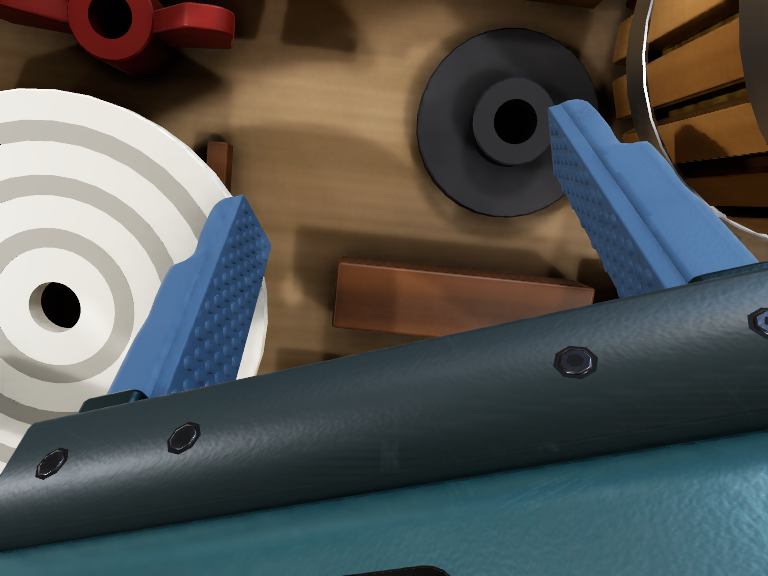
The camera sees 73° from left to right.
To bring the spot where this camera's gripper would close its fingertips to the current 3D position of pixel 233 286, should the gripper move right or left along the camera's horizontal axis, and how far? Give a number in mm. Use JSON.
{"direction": "left", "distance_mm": 42}

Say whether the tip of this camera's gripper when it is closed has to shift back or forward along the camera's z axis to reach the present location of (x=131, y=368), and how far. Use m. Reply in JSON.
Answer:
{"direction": "back", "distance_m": 0.046}

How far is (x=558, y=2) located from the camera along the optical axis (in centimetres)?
19.9

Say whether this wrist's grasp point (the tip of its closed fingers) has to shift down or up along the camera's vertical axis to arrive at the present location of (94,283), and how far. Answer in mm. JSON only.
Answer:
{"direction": "down", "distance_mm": 29}

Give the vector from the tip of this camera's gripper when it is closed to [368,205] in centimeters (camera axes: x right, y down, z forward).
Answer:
(-1.0, -0.3, 6.3)

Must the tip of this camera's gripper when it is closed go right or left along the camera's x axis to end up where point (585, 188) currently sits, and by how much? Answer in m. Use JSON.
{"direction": "right", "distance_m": 0.041}

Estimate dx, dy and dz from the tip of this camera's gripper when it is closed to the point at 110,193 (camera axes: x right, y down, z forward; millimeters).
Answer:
(-87, 2, 7)

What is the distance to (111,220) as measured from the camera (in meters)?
0.16

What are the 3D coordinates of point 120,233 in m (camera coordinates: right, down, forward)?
(-0.081, -0.017, 0.159)

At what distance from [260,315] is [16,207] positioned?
3.17 inches

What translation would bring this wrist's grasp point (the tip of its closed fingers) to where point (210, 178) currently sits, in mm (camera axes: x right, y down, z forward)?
(-56, -3, 7)

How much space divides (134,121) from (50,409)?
9.7 cm

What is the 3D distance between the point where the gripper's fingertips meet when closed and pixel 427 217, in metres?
0.07

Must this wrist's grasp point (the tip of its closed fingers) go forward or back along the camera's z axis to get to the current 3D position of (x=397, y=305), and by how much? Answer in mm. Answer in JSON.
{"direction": "forward", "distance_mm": 48}

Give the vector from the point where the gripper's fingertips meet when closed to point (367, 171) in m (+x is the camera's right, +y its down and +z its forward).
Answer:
(-0.010, -0.017, 0.061)

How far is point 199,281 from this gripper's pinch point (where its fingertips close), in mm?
62

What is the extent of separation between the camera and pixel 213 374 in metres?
0.11

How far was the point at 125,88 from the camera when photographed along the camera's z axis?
20.3 cm

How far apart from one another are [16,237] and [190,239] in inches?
2.10

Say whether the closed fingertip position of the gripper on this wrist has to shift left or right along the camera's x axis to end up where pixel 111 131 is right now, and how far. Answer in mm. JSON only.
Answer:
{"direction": "left", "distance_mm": 85}
